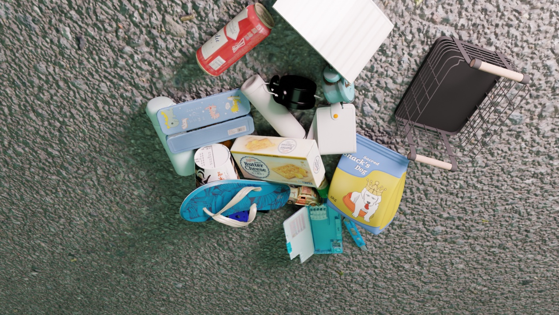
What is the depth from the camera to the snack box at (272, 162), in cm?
95.3
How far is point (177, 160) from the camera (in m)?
0.94
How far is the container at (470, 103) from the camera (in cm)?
81.5
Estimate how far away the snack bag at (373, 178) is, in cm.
95.7
